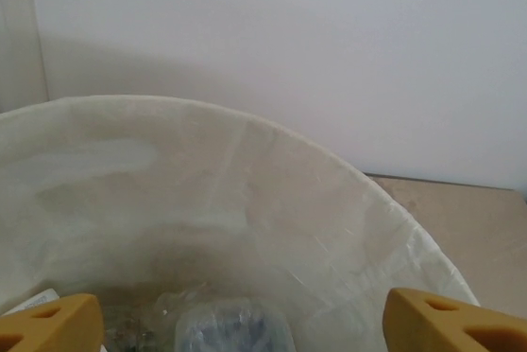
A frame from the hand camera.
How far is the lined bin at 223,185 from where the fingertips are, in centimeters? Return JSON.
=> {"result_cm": 13.0}
